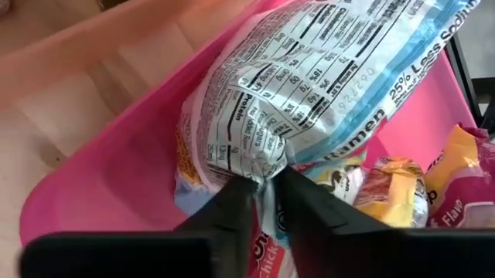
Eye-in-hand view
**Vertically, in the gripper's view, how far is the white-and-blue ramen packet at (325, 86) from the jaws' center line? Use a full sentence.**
The gripper's vertical error to the white-and-blue ramen packet at (325, 86), expressed in its own frame, is 42 mm up.

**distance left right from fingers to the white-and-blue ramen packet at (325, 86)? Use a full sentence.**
The left-right offset of the white-and-blue ramen packet at (325, 86) with respect to the end effector is 17 mm to the right.

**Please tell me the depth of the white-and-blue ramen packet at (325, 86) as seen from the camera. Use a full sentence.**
The picture puts the white-and-blue ramen packet at (325, 86) at a depth of 86 mm.

